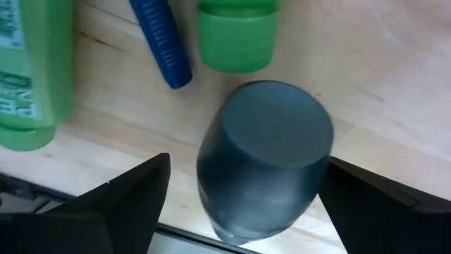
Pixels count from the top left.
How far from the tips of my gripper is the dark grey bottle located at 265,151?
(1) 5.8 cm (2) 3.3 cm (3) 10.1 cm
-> (2)
